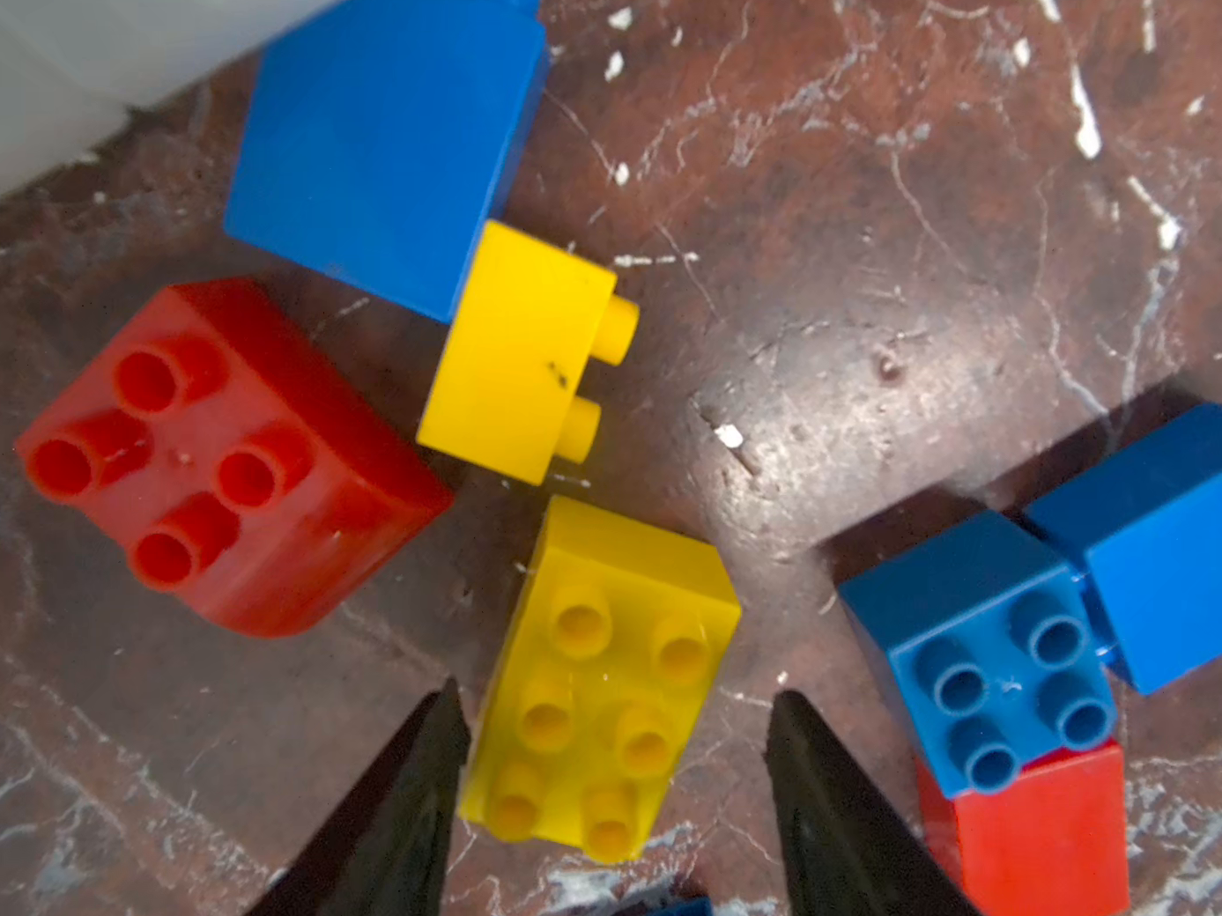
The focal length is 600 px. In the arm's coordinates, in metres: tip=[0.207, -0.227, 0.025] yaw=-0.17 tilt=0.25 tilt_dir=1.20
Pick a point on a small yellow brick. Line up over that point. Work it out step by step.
Small yellow brick: at (626, 616)
Going straight down, the gripper lands at: (609, 731)
Offset right in the picture: about 0.002 m
Offset up in the picture: about 0.023 m
Picture right, in the arm's axes = (cos(yaw), sin(yaw)) = (cos(-0.17), sin(-0.17)) = (0.986, -0.169)
Picture up, in the arm's axes = (-sin(yaw), cos(yaw)) = (0.169, 0.986)
Move = offset right * picture right + offset up * picture up = 0.002 * (0.986, -0.169) + 0.023 * (0.169, 0.986) = (0.006, 0.022) m
New position = tip + move = (0.207, -0.227) + (0.006, 0.022) = (0.213, -0.205) m
Length of the move = sqrt(0.006^2 + 0.022^2) = 0.023 m
Lined up already (within 0.02 m)? 0.023 >= 0.02, so no
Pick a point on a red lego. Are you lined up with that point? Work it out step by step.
Red lego: at (215, 446)
Going straight down, the gripper lands at: (609, 731)
Offset right in the picture: about -0.054 m
Offset up in the picture: about 0.045 m
Picture right, in the arm's axes = (cos(yaw), sin(yaw)) = (cos(-0.17), sin(-0.17)) = (0.986, -0.169)
Picture up, in the arm's axes = (-sin(yaw), cos(yaw)) = (0.169, 0.986)
Move = offset right * picture right + offset up * picture up = -0.054 * (0.986, -0.169) + 0.045 * (0.169, 0.986) = (-0.046, 0.053) m
New position = tip + move = (0.207, -0.227) + (-0.046, 0.053) = (0.161, -0.174) m
Length of the move = sqrt((-0.046)^2 + 0.053^2) = 0.070 m
Lined up (within 0.02 m)? 0.070 >= 0.02, so no
